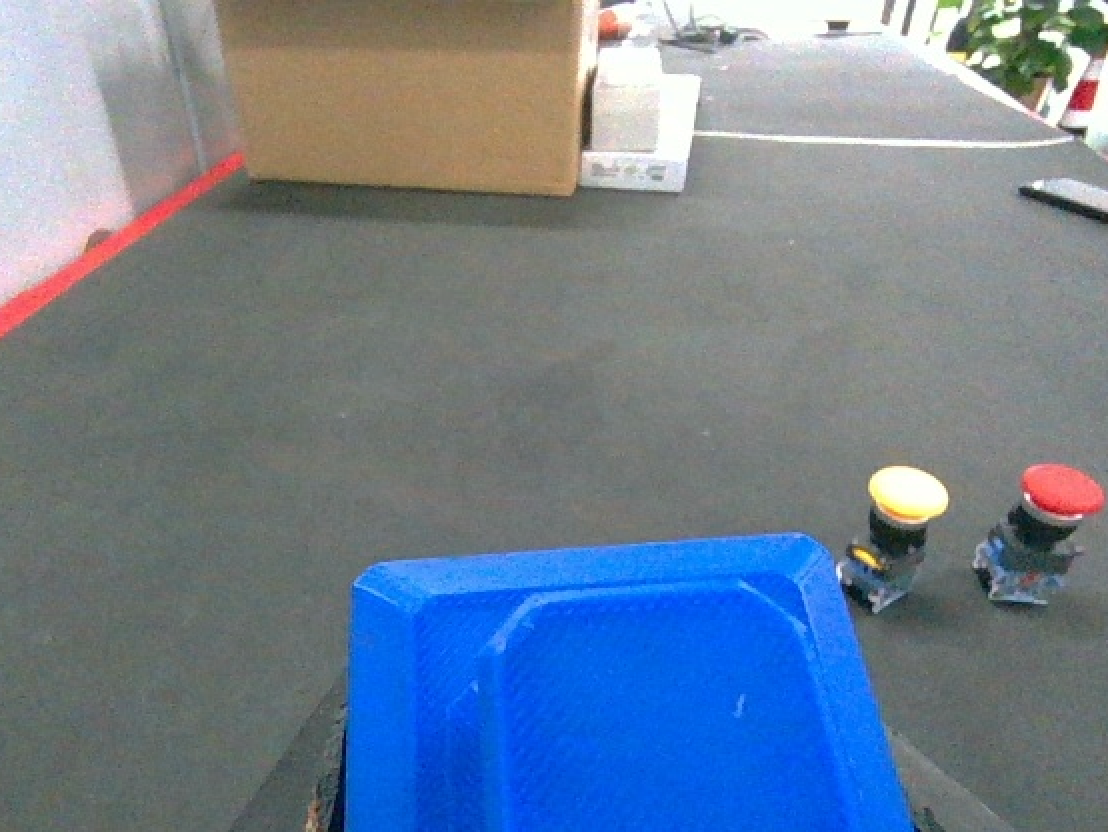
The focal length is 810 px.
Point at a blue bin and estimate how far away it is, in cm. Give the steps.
Pixel: (617, 749)
Opposite edges: (349, 747), (887, 747)
Size in the image = 887 − 349 = 538 px
True size ≈ 4.6 cm
Depth = focal length × true size / size in the image = 810 × 4.6 / 538 = 6.9 cm
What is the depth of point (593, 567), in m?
0.07
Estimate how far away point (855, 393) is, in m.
0.68
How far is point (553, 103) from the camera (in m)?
1.00
